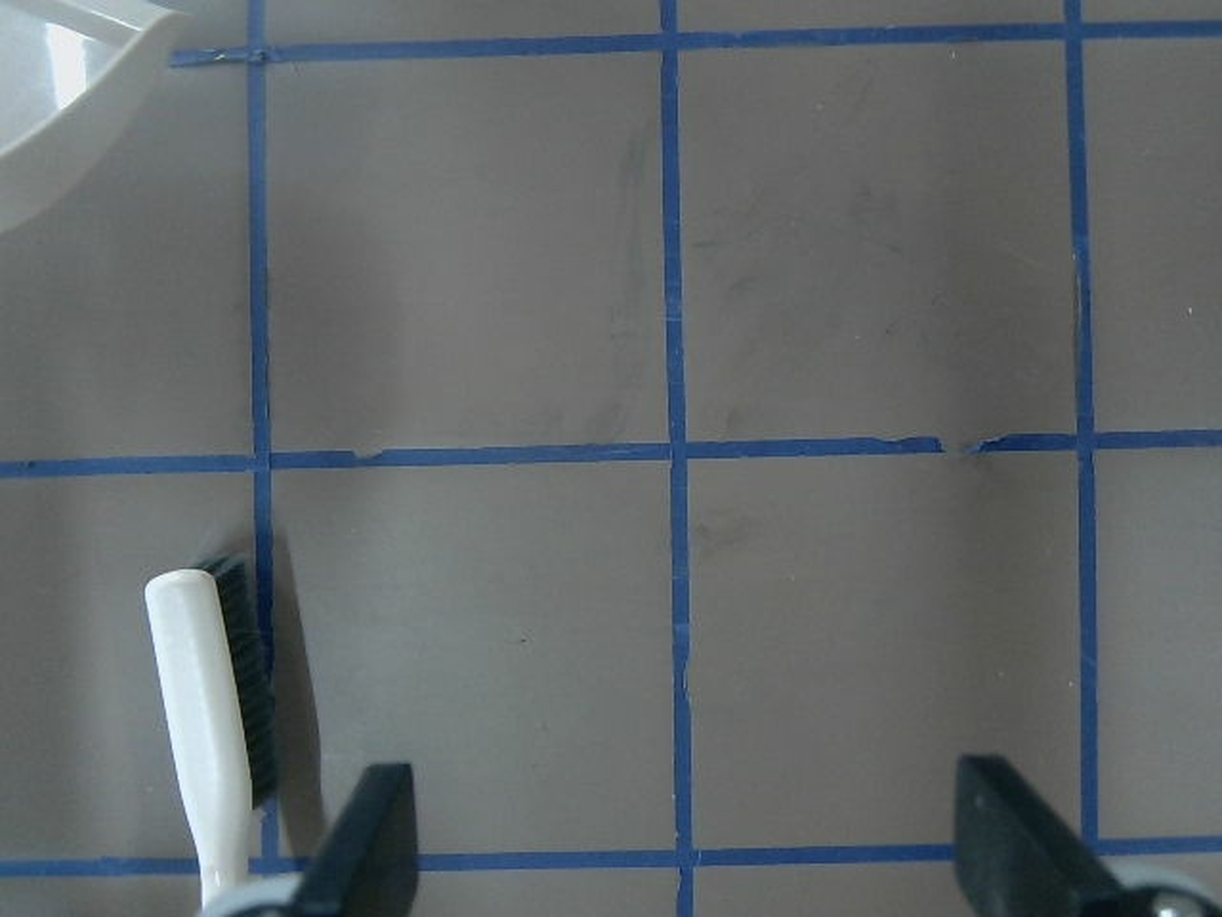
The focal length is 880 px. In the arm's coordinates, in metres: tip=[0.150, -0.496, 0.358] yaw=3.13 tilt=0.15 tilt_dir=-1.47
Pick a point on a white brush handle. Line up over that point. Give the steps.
White brush handle: pixel (184, 606)
Spot straight below the gripper: (649, 589)
Error right in the picture ≈ -0.247 m
Error up in the picture ≈ -0.001 m
Picture right, in the arm's axes = (cos(yaw), sin(yaw)) = (cos(3.13), sin(3.13)) = (-1.000, 0.012)
Picture up, in the arm's axes = (-sin(yaw), cos(yaw)) = (-0.012, -1.000)
Move = error right × picture right + error up × picture up = -0.247 × (-1.000, 0.012) + (-0.001) × (-0.012, -1.000) = (0.247, -0.002) m
Target = tip + move = (0.150, -0.496) + (0.247, -0.002) = (0.397, -0.498) m
Distance to move = √(0.247² + (-0.002)²) = 0.247 m
Lined up before moving (within 0.02 m)? 0.247 ≥ 0.02, so no
